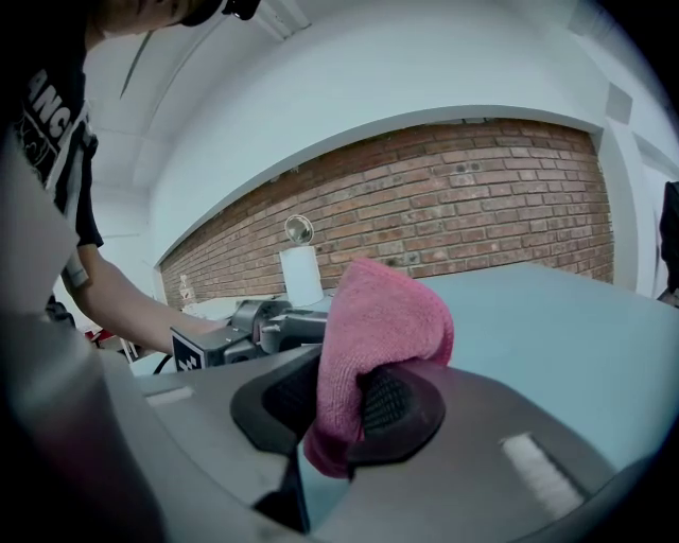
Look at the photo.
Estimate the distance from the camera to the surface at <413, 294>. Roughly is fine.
7 cm.
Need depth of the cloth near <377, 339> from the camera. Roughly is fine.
7 cm.
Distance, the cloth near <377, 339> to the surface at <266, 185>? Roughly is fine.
106 cm.
